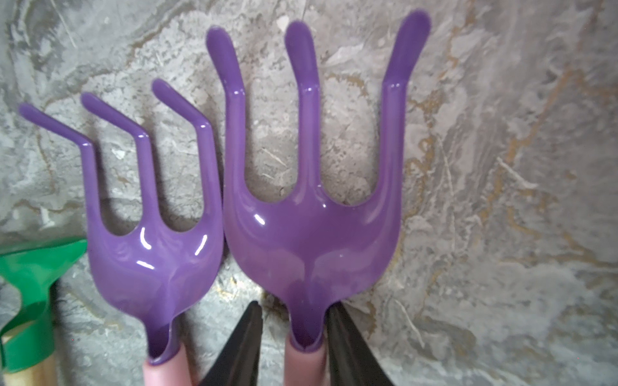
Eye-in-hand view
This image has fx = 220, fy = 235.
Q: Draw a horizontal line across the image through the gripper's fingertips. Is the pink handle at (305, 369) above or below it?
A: Below.
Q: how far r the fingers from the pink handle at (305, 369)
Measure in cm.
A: 1.9 centimeters.
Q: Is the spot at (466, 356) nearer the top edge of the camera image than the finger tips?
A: No.
